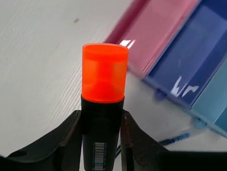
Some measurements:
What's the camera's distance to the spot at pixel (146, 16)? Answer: roughly 35.2 cm
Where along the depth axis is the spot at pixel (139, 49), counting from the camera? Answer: roughly 35.2 cm
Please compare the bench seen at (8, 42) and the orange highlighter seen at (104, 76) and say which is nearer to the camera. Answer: the orange highlighter
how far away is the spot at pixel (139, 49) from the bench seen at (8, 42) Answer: roughly 22.9 cm
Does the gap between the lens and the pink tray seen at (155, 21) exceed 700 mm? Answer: no
